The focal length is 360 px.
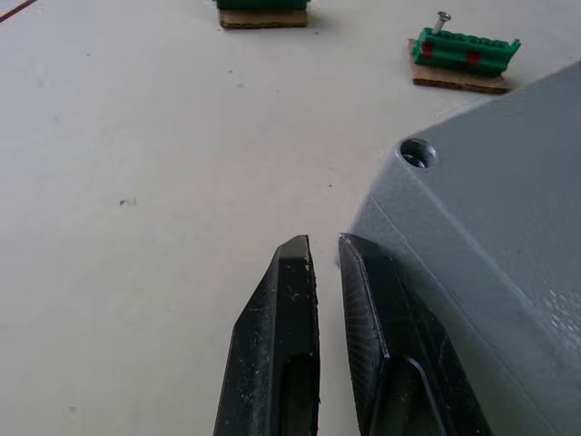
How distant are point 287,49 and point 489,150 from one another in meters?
0.12

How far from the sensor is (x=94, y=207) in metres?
0.12

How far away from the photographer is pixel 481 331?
72 millimetres

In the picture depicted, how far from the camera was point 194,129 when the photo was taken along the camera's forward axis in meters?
0.14

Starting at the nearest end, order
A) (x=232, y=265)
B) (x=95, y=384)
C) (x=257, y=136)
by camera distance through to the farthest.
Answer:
(x=95, y=384) → (x=232, y=265) → (x=257, y=136)

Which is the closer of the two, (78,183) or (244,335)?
(244,335)

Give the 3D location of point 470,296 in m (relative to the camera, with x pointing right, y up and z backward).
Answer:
(0.036, -0.016, -0.072)

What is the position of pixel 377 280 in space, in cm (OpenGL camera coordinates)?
(1.8, -1.3, -7.5)

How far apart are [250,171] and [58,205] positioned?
67 millimetres

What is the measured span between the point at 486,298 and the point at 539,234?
0.056ft

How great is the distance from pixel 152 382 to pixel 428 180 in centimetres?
8.8

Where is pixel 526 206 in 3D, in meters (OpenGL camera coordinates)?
(0.050, 0.002, -0.075)

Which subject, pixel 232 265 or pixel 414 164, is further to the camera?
pixel 232 265

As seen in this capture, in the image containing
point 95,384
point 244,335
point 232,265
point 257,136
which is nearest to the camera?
point 244,335

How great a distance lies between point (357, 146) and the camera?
0.15 m

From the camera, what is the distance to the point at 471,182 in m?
0.08

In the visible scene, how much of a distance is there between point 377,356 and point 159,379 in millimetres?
66

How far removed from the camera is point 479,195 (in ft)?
0.25

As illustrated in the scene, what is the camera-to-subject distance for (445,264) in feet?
0.25

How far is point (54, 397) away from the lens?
3.66 inches

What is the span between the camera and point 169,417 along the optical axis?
0.09 metres

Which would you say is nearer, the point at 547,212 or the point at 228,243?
the point at 547,212

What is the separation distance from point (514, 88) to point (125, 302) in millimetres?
205
